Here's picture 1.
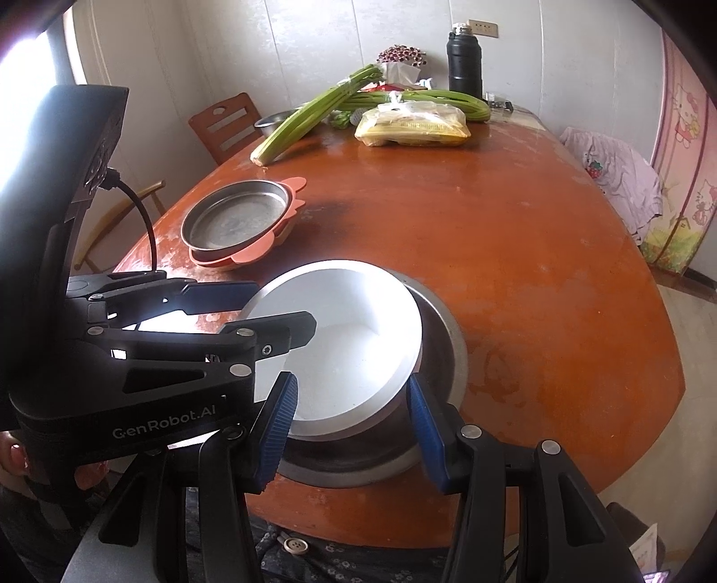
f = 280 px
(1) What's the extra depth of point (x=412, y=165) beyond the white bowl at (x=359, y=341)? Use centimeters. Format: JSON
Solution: {"answer_cm": 23.4}
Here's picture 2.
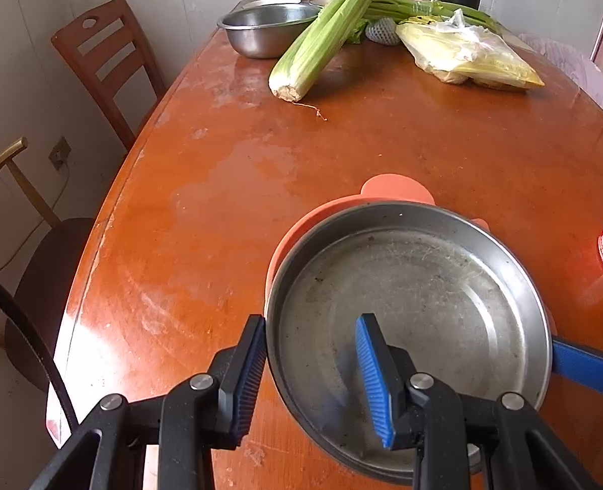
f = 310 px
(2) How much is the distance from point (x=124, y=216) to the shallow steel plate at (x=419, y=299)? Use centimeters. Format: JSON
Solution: {"answer_cm": 24.0}
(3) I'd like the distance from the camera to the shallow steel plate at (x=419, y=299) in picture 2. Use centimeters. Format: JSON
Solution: {"answer_cm": 14.6}
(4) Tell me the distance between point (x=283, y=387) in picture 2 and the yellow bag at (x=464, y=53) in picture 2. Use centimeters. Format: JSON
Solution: {"answer_cm": 41.5}
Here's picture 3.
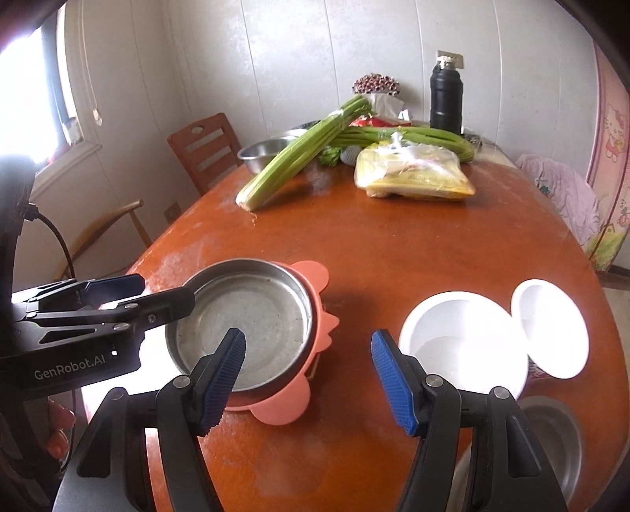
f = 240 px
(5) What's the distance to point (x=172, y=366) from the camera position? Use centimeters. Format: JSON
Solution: {"answer_cm": 21.8}
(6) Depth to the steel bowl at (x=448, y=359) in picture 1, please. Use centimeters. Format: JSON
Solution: {"answer_cm": 14.5}
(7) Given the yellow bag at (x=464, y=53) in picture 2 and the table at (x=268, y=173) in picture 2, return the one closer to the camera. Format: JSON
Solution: {"answer": "table"}
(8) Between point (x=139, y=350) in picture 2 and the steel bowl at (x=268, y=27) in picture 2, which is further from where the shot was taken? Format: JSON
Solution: {"answer": "steel bowl at (x=268, y=27) in picture 2"}
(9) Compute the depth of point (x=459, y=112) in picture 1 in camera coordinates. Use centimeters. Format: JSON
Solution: {"answer_cm": 45.5}
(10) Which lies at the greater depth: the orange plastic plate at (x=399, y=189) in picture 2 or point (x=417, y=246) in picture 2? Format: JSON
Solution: {"answer": "orange plastic plate at (x=399, y=189) in picture 2"}
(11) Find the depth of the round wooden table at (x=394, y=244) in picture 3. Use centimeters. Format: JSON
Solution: {"answer_cm": 30.9}
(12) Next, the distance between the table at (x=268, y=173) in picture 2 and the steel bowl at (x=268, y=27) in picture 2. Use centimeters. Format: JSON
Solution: {"answer_cm": 24.7}
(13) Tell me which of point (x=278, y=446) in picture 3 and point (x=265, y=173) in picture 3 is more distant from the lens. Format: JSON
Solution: {"answer": "point (x=265, y=173) in picture 3"}
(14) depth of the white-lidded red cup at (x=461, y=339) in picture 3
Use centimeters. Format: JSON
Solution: {"answer_cm": 18.7}
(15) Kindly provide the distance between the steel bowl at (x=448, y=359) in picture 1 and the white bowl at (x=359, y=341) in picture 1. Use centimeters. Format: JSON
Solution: {"answer_cm": 5.2}
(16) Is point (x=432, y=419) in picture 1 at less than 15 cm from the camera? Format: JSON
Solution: {"answer": true}
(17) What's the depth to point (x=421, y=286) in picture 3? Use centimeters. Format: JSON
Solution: {"answer_cm": 25.3}
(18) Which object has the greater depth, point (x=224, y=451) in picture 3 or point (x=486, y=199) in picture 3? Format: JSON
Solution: {"answer": "point (x=486, y=199) in picture 3"}
